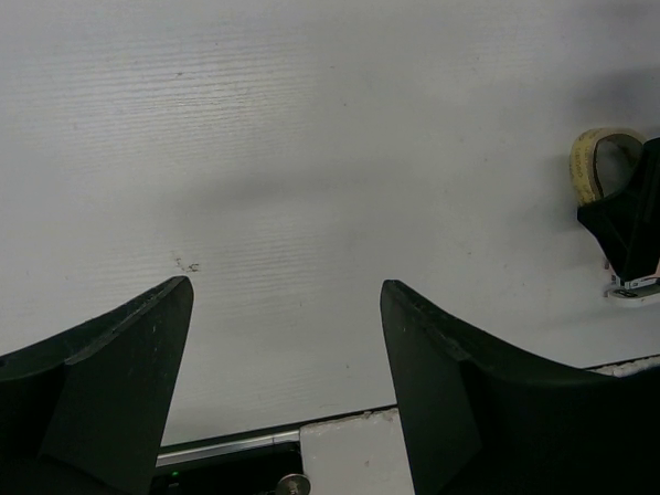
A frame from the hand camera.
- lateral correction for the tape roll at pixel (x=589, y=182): right 22.7 cm
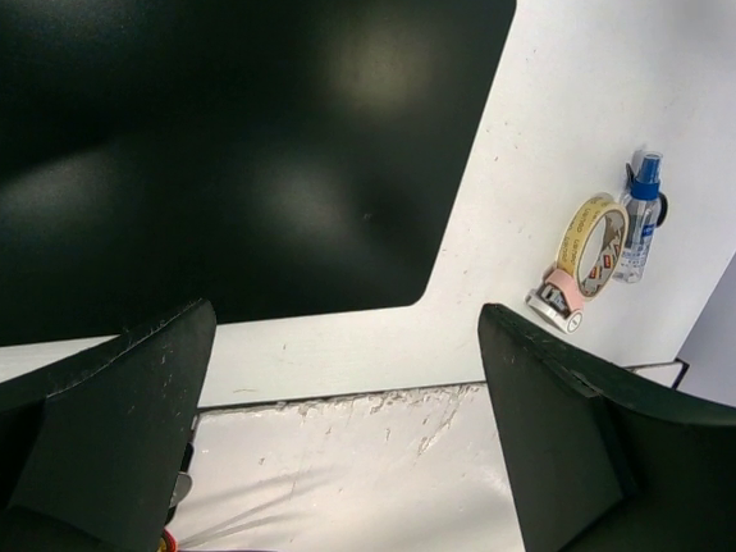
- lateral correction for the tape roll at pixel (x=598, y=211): right 20.6 cm
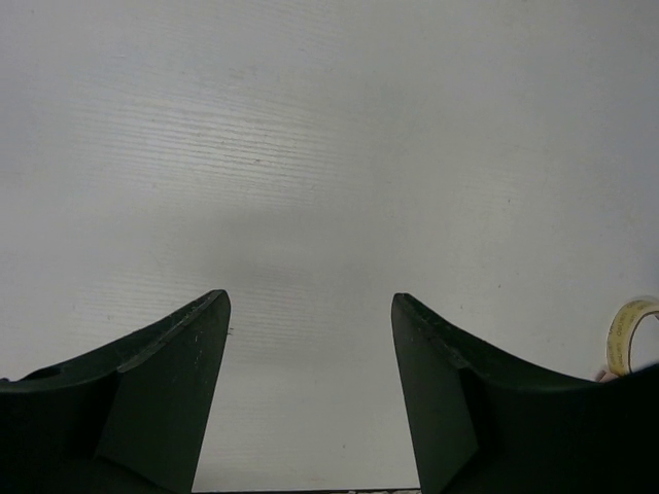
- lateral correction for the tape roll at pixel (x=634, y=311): right 29.5 cm
